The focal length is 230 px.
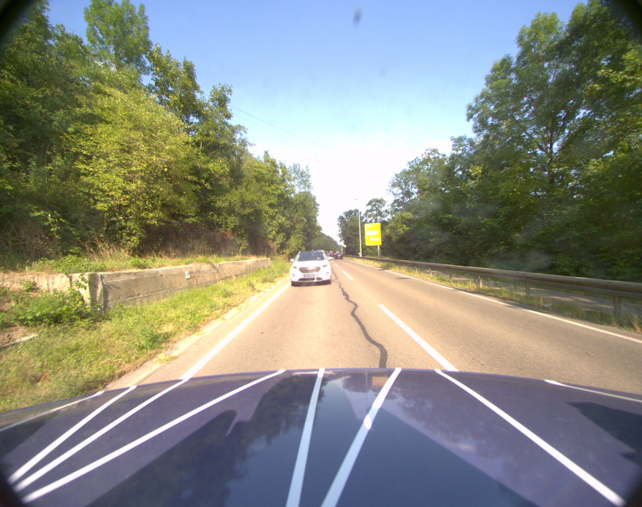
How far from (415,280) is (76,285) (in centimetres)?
1244

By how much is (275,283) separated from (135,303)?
7.26 meters

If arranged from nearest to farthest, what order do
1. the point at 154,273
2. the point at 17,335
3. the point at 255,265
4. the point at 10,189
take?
the point at 17,335, the point at 154,273, the point at 10,189, the point at 255,265

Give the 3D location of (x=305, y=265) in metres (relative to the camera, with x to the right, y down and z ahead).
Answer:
(-0.79, 0.43, 10.40)

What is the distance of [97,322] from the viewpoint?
179 inches

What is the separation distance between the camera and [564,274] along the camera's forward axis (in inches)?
341

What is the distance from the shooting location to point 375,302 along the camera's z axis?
728cm

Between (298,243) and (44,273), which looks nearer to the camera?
(44,273)

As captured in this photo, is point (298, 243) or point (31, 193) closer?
point (31, 193)

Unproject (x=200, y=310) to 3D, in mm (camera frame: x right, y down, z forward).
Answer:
(-3483, 1557, 6434)

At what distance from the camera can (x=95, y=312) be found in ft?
15.7

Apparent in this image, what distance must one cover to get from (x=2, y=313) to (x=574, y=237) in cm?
1508

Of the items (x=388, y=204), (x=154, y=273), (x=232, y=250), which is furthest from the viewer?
(x=388, y=204)

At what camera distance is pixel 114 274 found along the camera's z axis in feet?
18.4

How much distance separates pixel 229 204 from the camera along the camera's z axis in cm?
1471

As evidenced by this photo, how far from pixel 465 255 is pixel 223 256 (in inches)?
661

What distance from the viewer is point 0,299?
4.04 m

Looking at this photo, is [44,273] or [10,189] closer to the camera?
[44,273]

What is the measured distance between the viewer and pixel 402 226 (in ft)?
85.8

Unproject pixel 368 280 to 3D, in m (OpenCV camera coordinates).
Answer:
(2.57, 1.36, 12.50)

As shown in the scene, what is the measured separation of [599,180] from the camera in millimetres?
6844

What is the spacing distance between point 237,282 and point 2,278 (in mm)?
7947

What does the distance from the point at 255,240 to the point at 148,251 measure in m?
12.0
